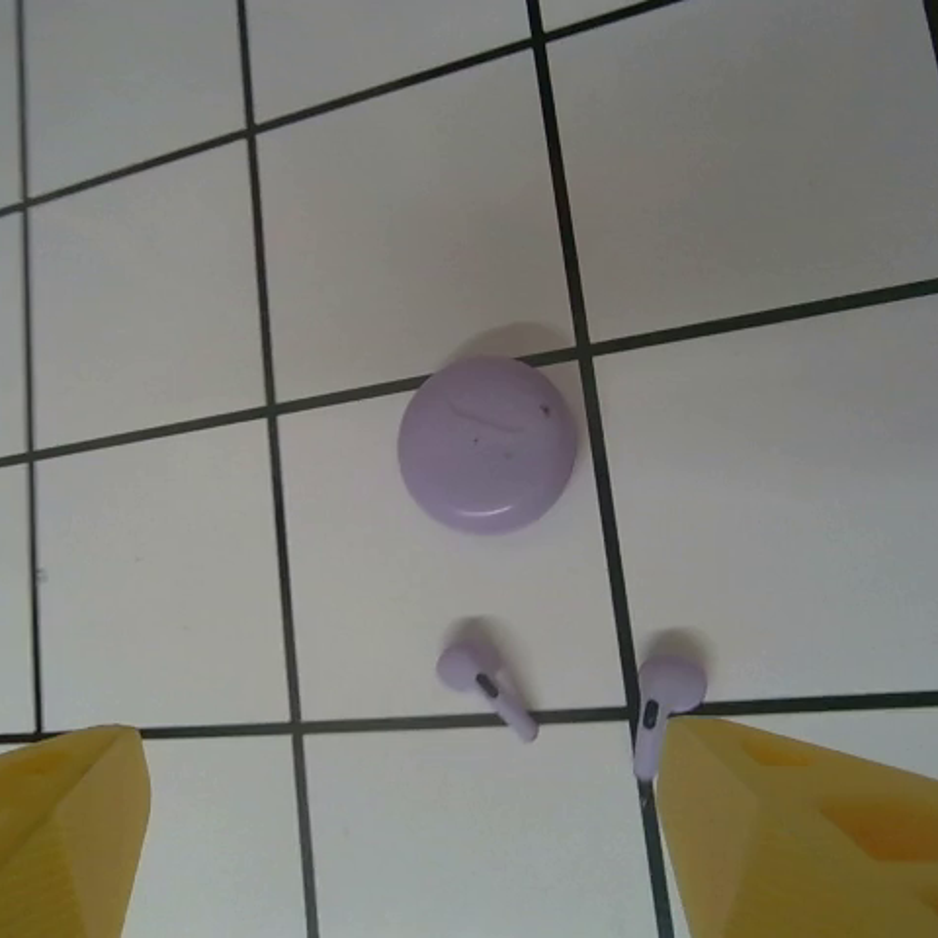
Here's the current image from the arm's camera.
To grasp the round lavender charging case at x=487, y=438, the jaws have to slide right.
For the fingertips to be even with the round lavender charging case at x=487, y=438, the arm must advance 0.120 m.
